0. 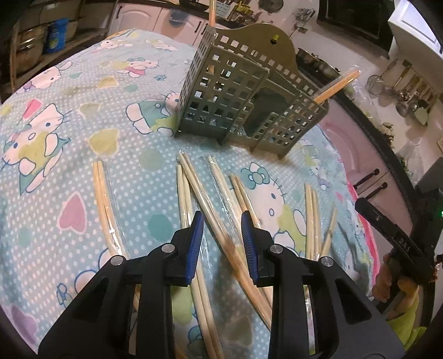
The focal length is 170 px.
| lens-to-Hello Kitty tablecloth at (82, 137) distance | 122 millimetres |
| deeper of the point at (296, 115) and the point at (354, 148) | the point at (354, 148) |
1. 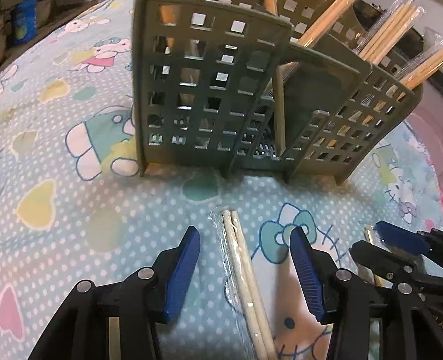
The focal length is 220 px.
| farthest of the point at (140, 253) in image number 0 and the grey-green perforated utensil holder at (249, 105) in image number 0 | the grey-green perforated utensil holder at (249, 105) in image number 0 |
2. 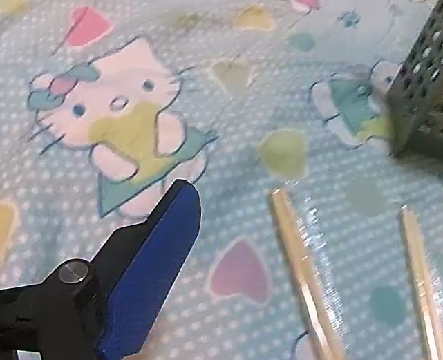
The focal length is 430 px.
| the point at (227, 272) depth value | 184 millimetres |
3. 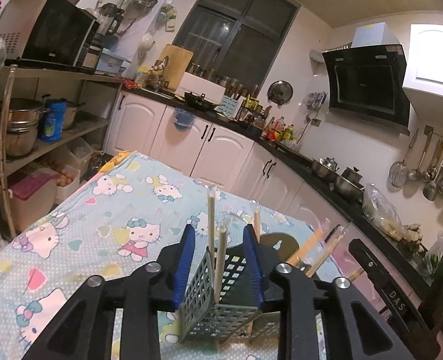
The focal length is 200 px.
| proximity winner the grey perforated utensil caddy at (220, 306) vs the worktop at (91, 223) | the grey perforated utensil caddy |
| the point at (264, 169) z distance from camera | 1390 millimetres |
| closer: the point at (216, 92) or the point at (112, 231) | the point at (112, 231) |
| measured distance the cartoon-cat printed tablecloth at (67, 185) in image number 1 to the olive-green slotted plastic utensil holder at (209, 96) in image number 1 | 105 millimetres |
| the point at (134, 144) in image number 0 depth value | 149 millimetres |
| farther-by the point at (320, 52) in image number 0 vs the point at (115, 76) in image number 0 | 873 millimetres |
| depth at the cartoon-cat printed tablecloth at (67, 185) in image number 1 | 116 millimetres |
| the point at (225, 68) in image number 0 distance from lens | 134 millimetres |
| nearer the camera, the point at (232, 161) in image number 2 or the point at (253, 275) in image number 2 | the point at (253, 275) in image number 2 |
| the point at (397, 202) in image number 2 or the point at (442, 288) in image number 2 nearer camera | the point at (442, 288) in image number 2 |
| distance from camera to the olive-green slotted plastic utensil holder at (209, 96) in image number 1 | 103 millimetres |
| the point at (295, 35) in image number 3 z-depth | 1838 millimetres |
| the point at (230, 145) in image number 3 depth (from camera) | 1702 millimetres |
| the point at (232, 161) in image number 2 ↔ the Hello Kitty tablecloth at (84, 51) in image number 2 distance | 111 millimetres |
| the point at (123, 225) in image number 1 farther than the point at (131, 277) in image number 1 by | 38 millimetres |
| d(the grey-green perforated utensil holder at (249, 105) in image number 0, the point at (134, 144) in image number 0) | 127 millimetres |
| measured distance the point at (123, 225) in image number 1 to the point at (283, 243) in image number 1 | 98 millimetres |
